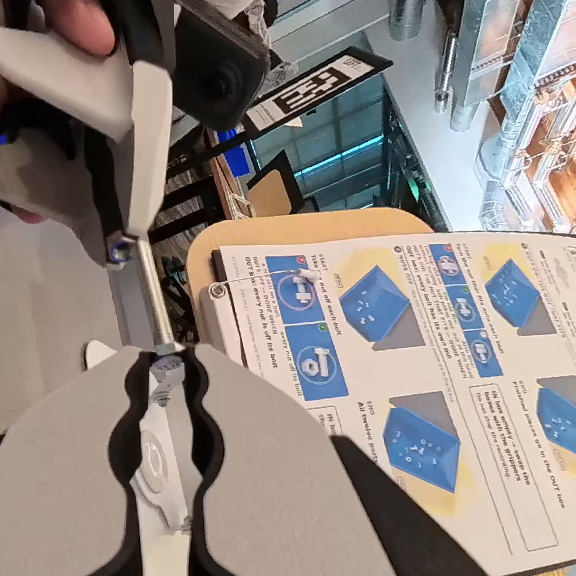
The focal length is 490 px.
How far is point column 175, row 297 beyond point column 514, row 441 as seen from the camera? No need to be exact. Just about 297 centimetres.
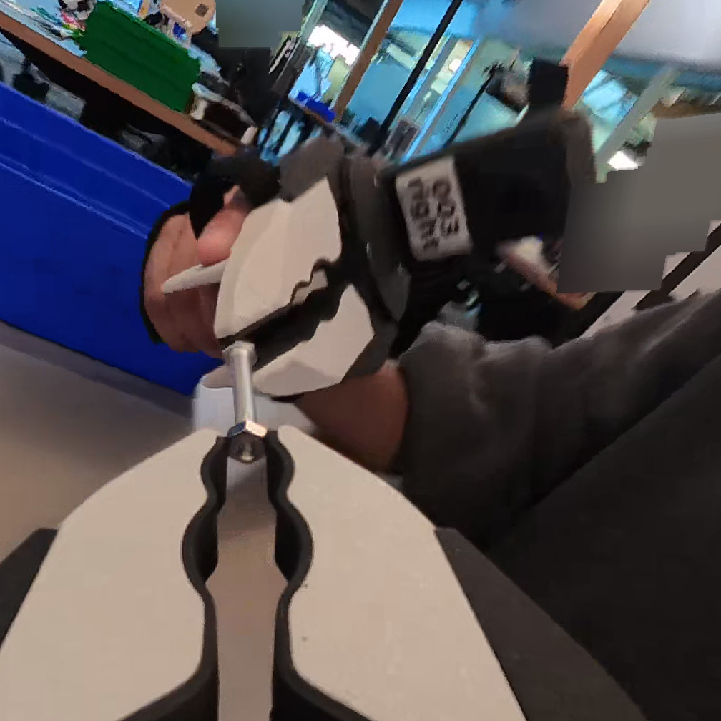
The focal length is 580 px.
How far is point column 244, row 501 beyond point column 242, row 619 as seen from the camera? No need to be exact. Just about 9 centimetres.
